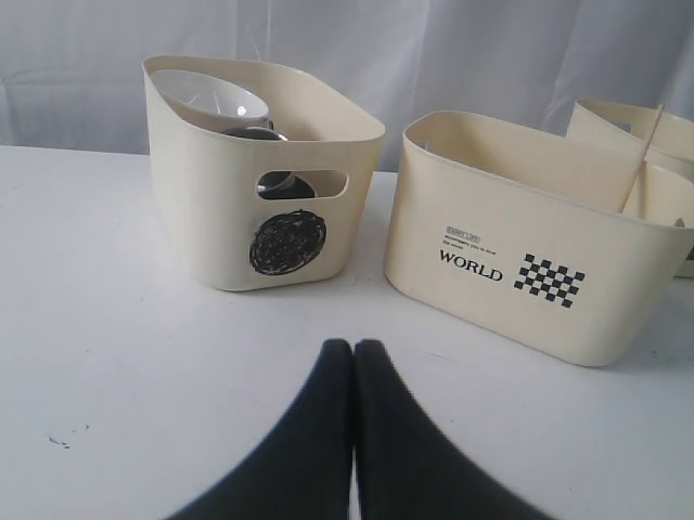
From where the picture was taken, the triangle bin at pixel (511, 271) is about 0.426m away.
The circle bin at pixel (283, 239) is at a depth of 0.434m.
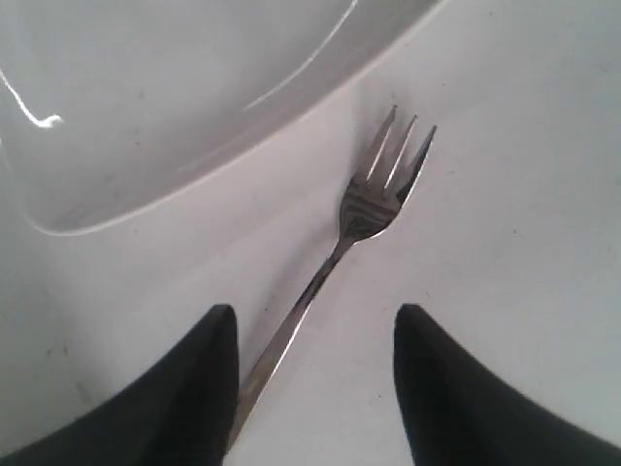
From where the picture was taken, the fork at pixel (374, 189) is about 0.184m away.
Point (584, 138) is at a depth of 0.160m.
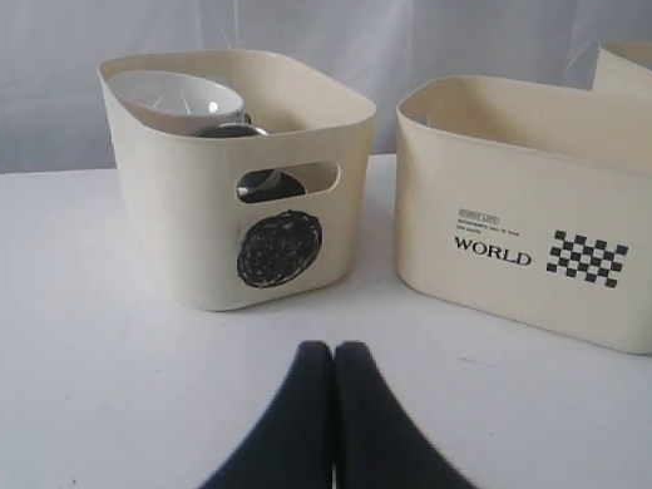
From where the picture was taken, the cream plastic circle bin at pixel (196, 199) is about 0.400m away.
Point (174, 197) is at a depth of 0.405m.
